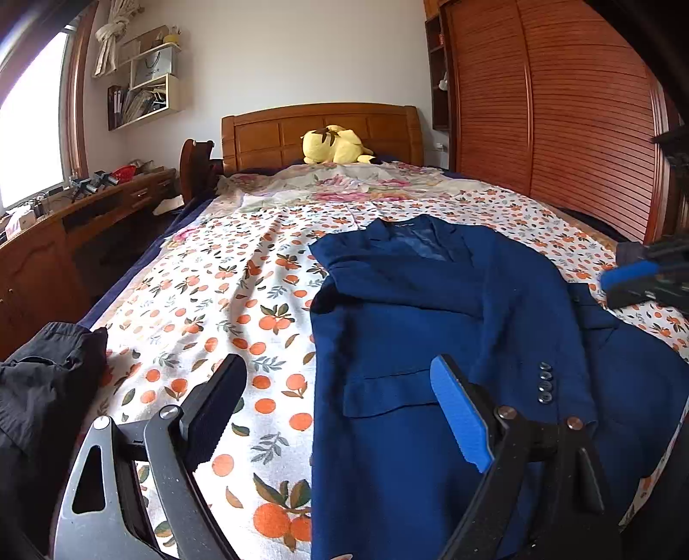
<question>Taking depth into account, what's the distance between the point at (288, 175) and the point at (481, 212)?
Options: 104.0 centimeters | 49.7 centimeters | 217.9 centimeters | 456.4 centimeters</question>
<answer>104.0 centimeters</answer>
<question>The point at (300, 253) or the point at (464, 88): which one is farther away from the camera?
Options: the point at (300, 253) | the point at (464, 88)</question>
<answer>the point at (464, 88)</answer>
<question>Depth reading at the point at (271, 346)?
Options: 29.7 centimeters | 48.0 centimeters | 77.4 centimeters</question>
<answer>29.7 centimeters</answer>
